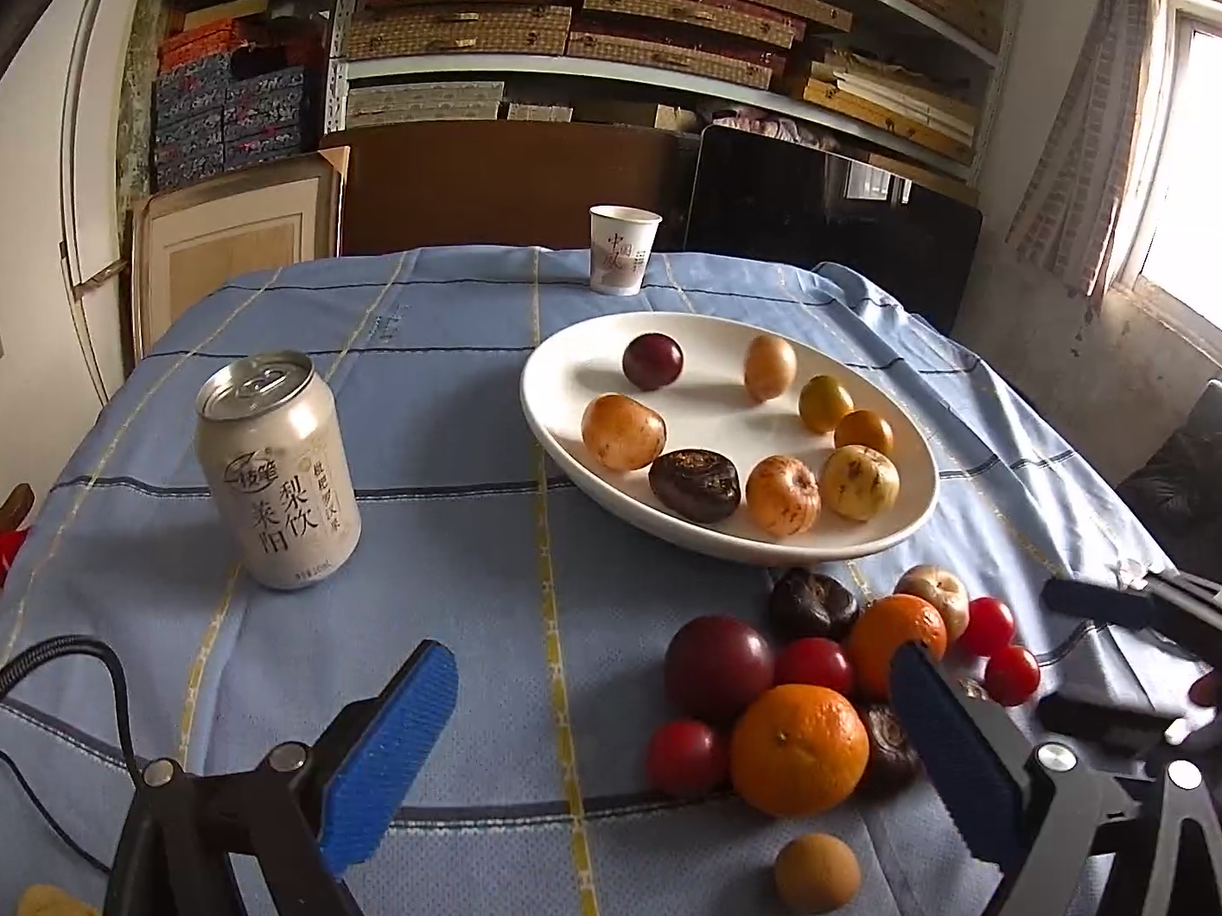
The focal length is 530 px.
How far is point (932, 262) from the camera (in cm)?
138.1
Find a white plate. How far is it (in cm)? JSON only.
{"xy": [705, 410], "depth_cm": 35.2}
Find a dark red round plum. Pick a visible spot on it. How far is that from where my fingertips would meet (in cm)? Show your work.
Where the fingertips would meet: pixel (671, 637), depth ≈ 13.1 cm
Dark red round plum: pixel (652, 359), depth ≈ 32.9 cm
Forward = object depth - fingertip depth = 32.9 - 13.1 = 19.8 cm
Right of the fingertips ≈ -1.2 cm
Down from the fingertips ≈ -12.3 cm
Distance = √(forward² + right² + down²) = √(19.8² + (-1.2)² + (-12.3)²) = 23.3 cm
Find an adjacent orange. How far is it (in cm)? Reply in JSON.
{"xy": [801, 738], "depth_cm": 14.9}
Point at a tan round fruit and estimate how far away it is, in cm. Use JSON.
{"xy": [816, 871], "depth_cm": 13.0}
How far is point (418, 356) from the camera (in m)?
0.356
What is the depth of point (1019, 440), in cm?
41.9
